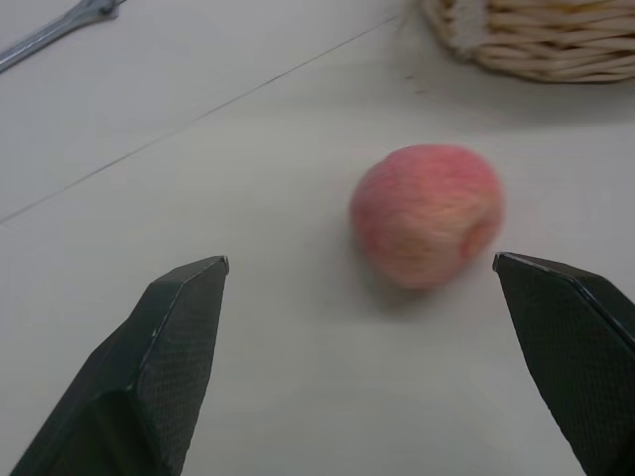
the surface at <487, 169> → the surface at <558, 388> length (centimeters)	9
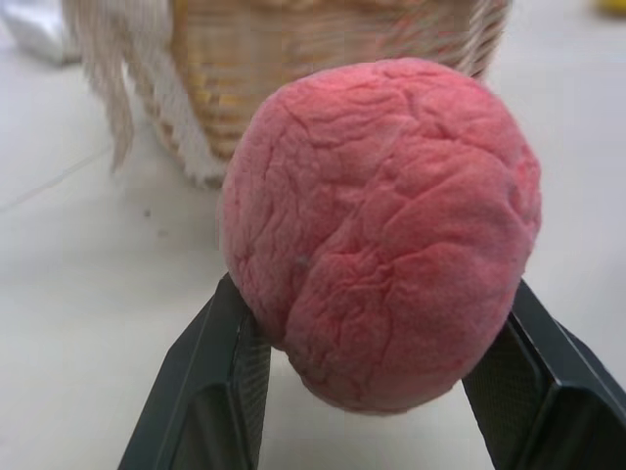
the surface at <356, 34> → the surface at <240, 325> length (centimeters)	13
